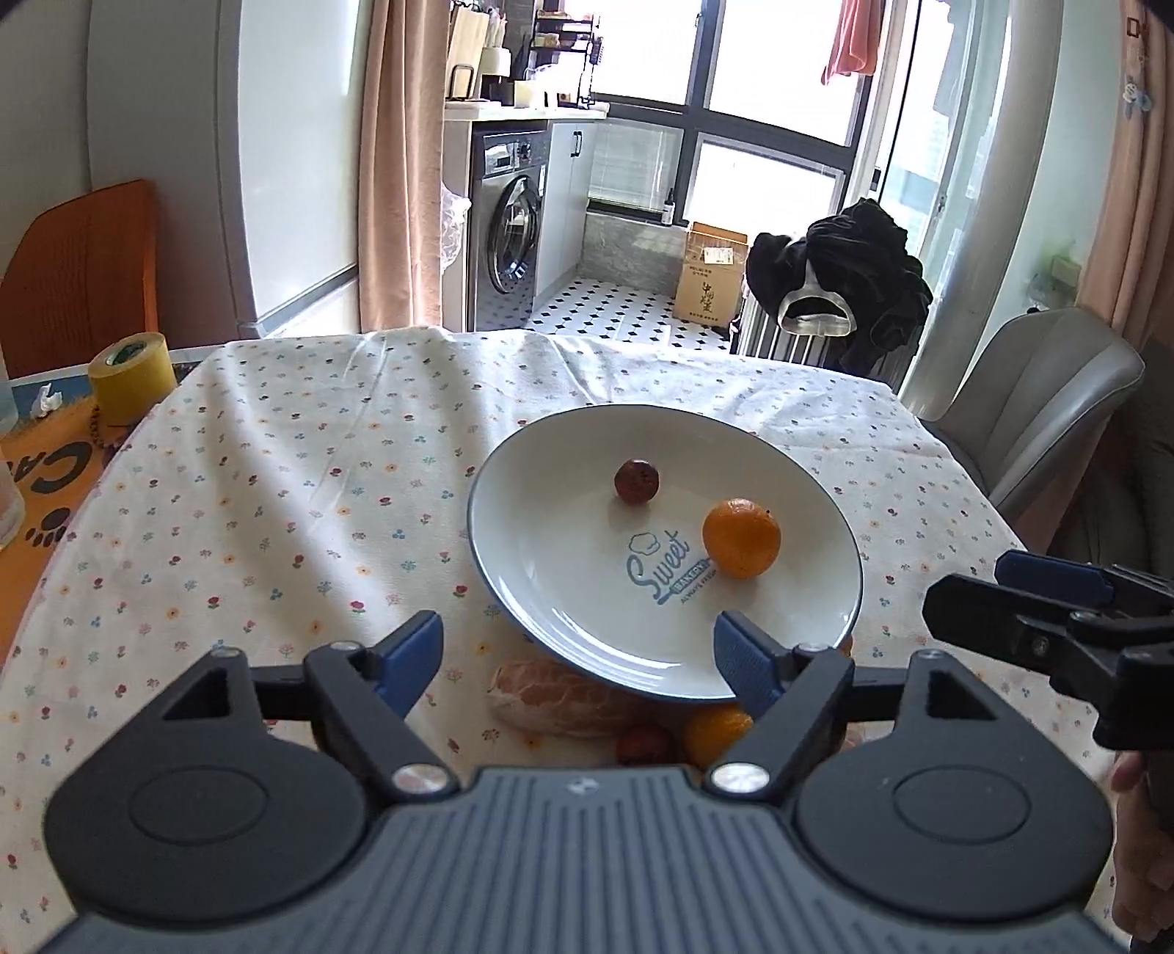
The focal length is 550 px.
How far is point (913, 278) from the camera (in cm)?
98.7
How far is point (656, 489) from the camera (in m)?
0.322
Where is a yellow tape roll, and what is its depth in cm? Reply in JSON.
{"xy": [132, 376], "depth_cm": 31.8}
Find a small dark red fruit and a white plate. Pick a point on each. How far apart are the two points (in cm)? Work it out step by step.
Small dark red fruit: at (637, 481), depth ≈ 31.6 cm
White plate: at (569, 558), depth ≈ 28.2 cm
Gap across the image ≈ 5.6 cm
Depth gap = 31.6 - 28.2 = 3.4 cm
Total distance = √(gap across the image² + depth gap²) = √(5.6² + 3.4²) = 6.6 cm
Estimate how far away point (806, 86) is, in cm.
188.8
